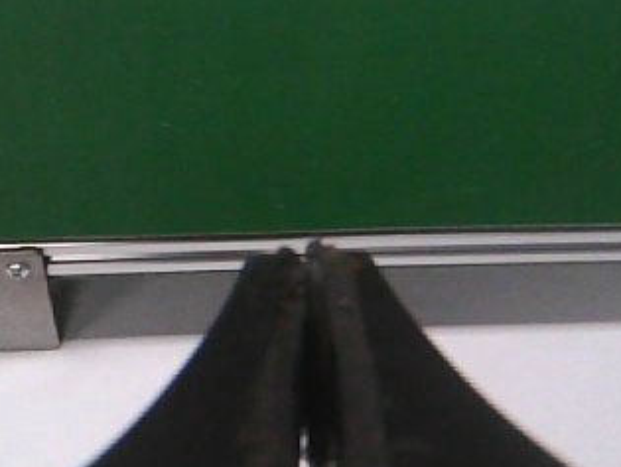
Between the spot at (403, 77) and the spot at (342, 391), which is nearer the lens?
Answer:
The spot at (342, 391)
Compare the spot at (140, 397) with the spot at (478, 430): which one is closer to the camera?
Answer:
The spot at (478, 430)
What is the distance between the spot at (184, 164) and the spot at (511, 399), measured point to point?
Answer:
0.157m
